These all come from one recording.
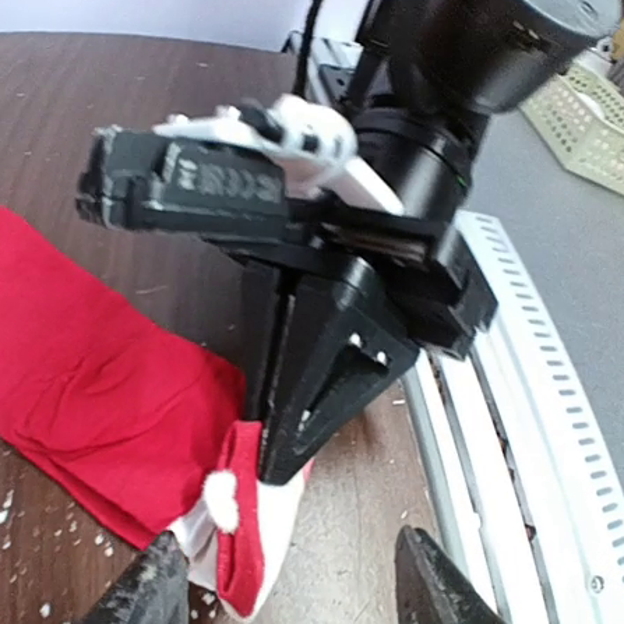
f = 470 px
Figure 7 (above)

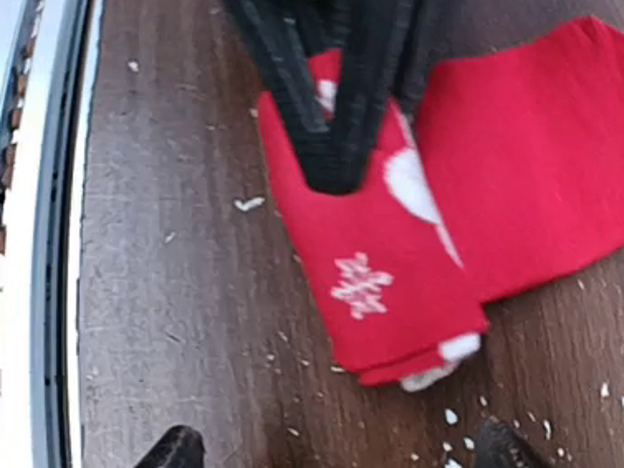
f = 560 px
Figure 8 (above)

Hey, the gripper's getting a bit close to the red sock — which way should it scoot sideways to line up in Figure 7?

Left

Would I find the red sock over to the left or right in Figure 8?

Right

